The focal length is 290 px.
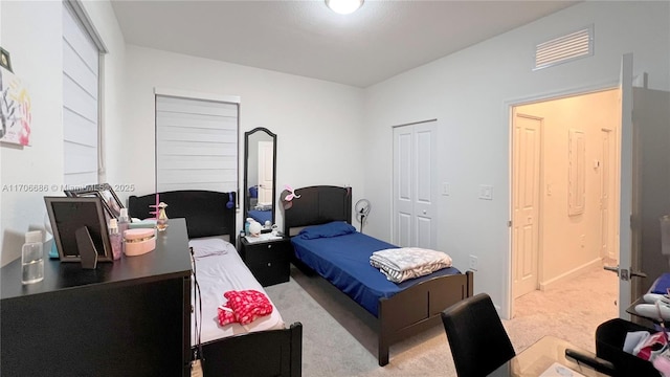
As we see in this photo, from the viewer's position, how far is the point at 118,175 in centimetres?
269

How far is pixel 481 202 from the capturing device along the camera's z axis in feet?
9.71

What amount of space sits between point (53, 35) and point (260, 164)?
257cm

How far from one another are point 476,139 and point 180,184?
3.32m

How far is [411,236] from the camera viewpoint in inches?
152

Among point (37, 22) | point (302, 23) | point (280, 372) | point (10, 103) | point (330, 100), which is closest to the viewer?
point (10, 103)

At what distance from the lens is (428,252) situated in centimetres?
265

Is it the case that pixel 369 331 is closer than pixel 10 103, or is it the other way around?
pixel 10 103

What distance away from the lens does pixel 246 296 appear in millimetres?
1850

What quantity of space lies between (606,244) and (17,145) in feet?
20.7

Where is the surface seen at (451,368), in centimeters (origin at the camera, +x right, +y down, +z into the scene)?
(85, 131, 209)

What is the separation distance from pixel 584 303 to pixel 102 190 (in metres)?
4.35

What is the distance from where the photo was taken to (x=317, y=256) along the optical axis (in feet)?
10.1

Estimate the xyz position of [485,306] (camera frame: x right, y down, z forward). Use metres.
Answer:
(0.74, 0.58, 1.42)

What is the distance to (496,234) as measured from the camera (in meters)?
2.83

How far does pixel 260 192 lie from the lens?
3.76 m

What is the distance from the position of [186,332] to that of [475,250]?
293 centimetres

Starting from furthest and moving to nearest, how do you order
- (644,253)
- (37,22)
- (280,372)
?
(644,253) → (280,372) → (37,22)

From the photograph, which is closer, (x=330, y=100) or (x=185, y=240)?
(x=185, y=240)

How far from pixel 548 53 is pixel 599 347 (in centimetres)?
225

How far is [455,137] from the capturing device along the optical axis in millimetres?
3180

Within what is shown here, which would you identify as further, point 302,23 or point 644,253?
point 302,23

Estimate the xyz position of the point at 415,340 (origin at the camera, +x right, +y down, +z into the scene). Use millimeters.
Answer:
(683, 1299, 2439)
